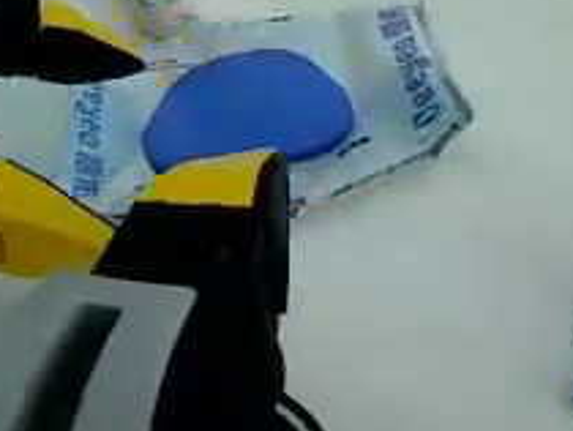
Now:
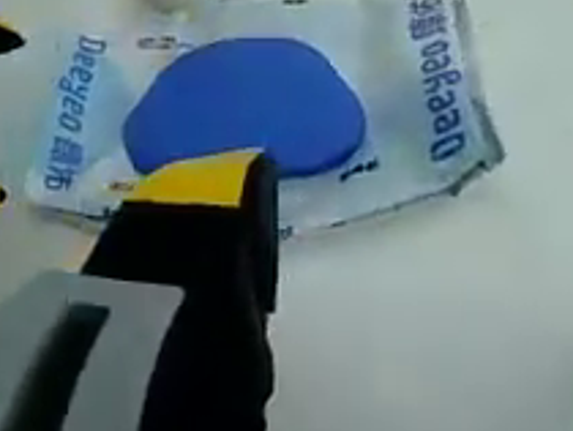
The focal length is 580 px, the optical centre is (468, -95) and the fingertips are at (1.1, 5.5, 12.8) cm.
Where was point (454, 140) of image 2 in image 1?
[430, 110]
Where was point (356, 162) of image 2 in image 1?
[350, 140]
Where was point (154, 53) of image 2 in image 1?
[158, 73]
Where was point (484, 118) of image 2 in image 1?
[453, 91]
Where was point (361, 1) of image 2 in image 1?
[337, 14]
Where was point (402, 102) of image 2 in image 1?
[383, 88]
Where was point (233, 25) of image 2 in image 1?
[227, 43]
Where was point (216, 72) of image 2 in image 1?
[217, 82]
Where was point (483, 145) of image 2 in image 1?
[455, 111]
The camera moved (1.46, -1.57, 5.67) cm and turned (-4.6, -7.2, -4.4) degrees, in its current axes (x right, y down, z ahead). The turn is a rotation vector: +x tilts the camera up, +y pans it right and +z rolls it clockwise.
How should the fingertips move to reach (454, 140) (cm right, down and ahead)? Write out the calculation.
In image 1: (430, 110)
Lens distortion: large, but it mostly cancels out here
Corrected for the turn = (430, 110) rotated by (4.6, 7.2, 4.4) degrees = (490, 58)
Disparity in y = 58 − 140 = -82 px
Pixels from centre = 58 − (-95) = 153 px
Depth = (focal length × move down − pixels from centre × move ahead) / disparity = (580 × (-1.57) − 153 × 5.67) / (-82) = (-910.6 − 867.51) / (-82) = -1778.11 / (-82) = 21.7 cm
Right of the camera ≈ -0.6 cm
Down from the camera ≈ 9.3 cm
From the fingertips = (right, down, depth) − fingertips = (-0.6, 9.3, 21.7) − (1.1, 5.5, 12.8) = (-1.7, 3.8, 8.9) cm
Would the fingertips close on that exact spot? no
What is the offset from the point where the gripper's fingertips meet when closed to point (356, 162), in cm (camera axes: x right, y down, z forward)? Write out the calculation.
In image 1: (350, 140)
Lens distortion: large, but it mostly cancels out here
Corrected for the turn = (350, 140) rotated by (4.6, 7.2, 4.4) degrees = (412, 77)
Disparity in y = 77 − 162 = -85 px
Pixels from centre = 77 − (-95) = 172 px
Depth = (focal length × move down − pixels from centre × move ahead) / disparity = (580 × (-1.57) − 172 × 5.67) / (-85) = (-910.6 − 975.24) / (-85) = -1885.84 / (-85) = 22.2 cm
Right of the camera ≈ -4.7 cm
Down from the camera ≈ 10.7 cm
From the fingertips = (right, down, depth) − fingertips = (-4.7, 10.7, 22.2) − (1.1, 5.5, 12.8) = (-5.8, 5.2, 9.4) cm
Would the fingertips close on that exact spot? no
